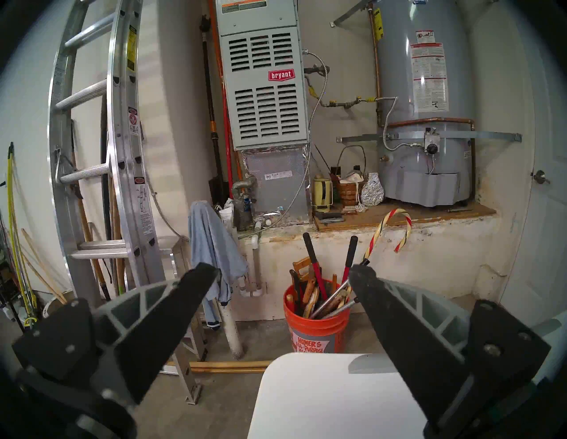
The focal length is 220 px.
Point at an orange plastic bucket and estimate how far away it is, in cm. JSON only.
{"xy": [311, 336], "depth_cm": 90.7}
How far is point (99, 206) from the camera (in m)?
1.084
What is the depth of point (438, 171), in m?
1.092
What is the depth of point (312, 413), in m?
0.216
